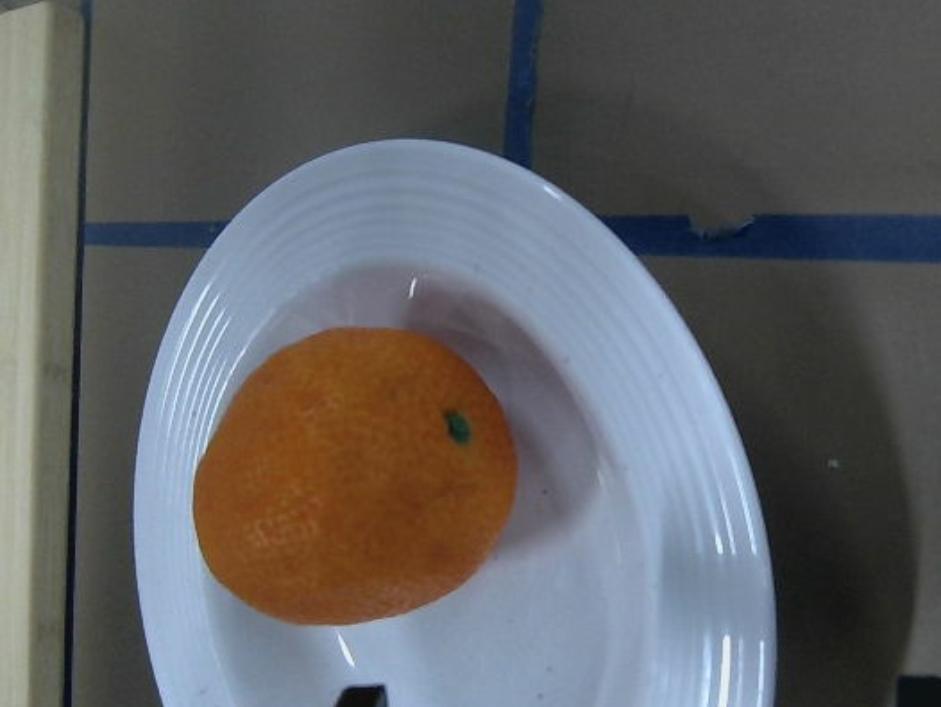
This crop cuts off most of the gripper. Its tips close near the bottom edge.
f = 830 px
For alignment with the orange at (355, 478), the direction of travel is left.
The lateral move that lines the hand up with the white round plate at (591, 686) is 0.3 inches to the left.
In the end effector frame, the vertical misalignment between the approach axis and the orange at (355, 478) is 1.5 inches up.
Measured along the approach axis, the fingertips are short of the orange at (355, 478) by 0.7 inches.
